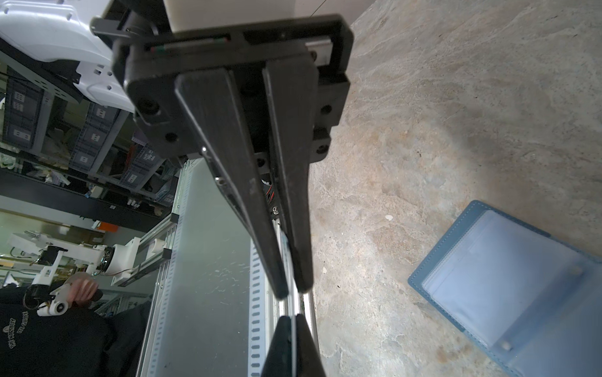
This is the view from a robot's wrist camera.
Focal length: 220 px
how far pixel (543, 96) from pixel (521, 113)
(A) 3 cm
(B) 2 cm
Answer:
(B) 2 cm
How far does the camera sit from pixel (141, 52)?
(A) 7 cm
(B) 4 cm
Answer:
(A) 7 cm
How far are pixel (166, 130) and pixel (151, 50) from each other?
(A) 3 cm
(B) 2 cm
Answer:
(A) 3 cm
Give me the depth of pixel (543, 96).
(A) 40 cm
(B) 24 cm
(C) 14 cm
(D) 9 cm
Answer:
(B) 24 cm
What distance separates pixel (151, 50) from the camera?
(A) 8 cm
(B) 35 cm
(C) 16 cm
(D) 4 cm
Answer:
(A) 8 cm
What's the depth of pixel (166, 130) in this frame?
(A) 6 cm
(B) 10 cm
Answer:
(B) 10 cm
